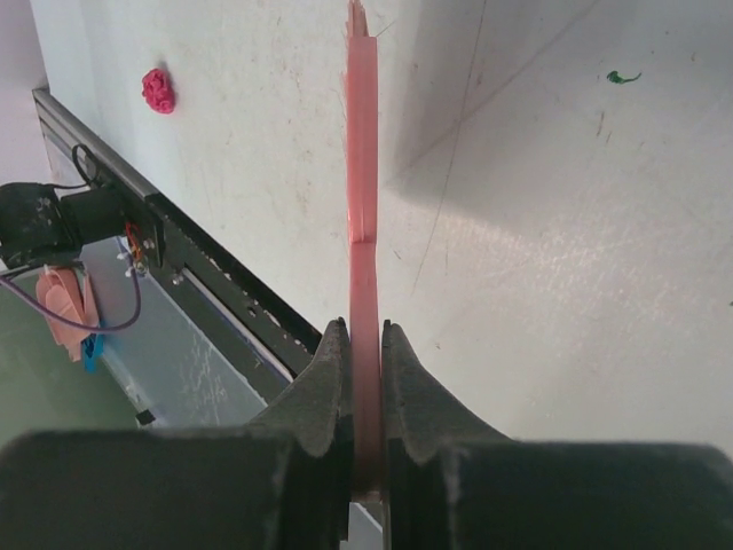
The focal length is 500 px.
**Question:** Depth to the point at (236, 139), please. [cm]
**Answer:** 40.0 cm

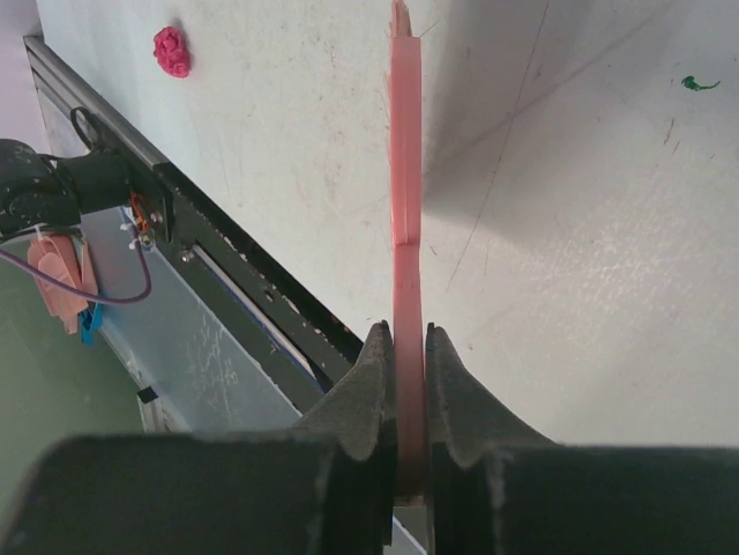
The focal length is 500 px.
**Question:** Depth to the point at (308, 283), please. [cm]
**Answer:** 41.5 cm

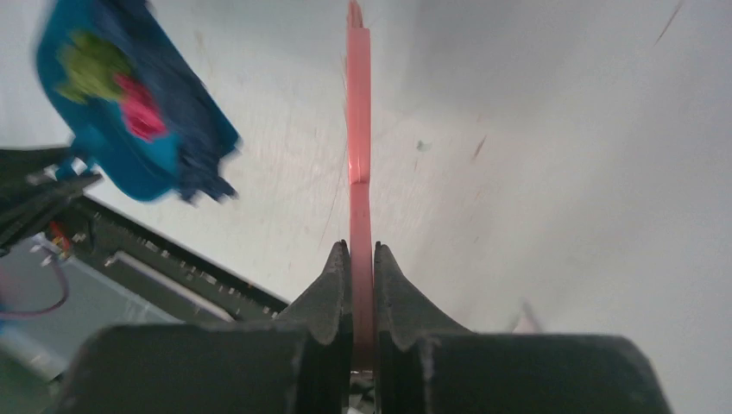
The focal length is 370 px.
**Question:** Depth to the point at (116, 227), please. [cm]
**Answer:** 52.5 cm

